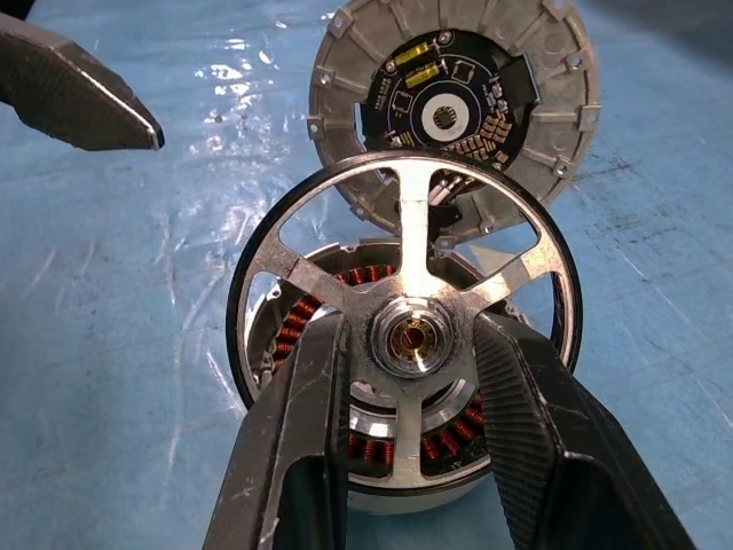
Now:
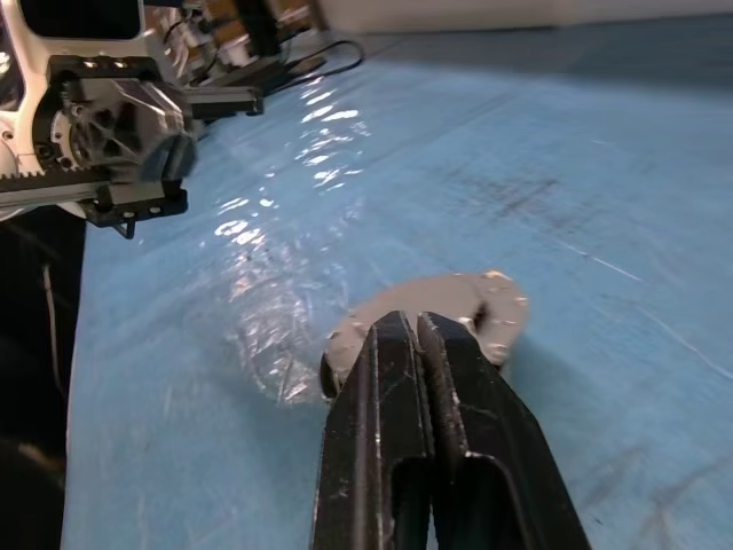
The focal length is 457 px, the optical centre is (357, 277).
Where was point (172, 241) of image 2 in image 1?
[136, 63]
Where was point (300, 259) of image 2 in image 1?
[286, 147]
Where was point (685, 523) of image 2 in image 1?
out of view
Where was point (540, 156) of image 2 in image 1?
[619, 127]
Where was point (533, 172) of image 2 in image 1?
[605, 144]
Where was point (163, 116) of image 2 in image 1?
moved
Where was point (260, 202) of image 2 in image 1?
[259, 54]
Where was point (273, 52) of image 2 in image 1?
out of view
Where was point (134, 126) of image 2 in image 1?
moved
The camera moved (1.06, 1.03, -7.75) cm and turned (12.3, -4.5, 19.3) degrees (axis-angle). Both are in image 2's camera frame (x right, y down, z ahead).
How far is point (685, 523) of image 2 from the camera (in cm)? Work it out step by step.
Match in image 1: out of view, so can't triangulate
Depth by eye ~ 15.8 cm
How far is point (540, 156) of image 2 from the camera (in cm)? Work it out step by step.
Match in image 1: (619, 127)
Lens distortion: small
Without the rotation = (619, 127) rotated by (-12.3, 4.5, -19.3) degrees = (601, 143)
Parallax in x = 601 - 540 = 61 px
Pixels from centre = 601 - 357 = 244 px
Depth = (focal length * move right - pixels from centre * move ahead) / parallax = (457 * 1.06 - 244 * (-7.75)) / 61 = (484.42 - (-1891)) / 61 = 2375.42 / 61 = 38.9 cm
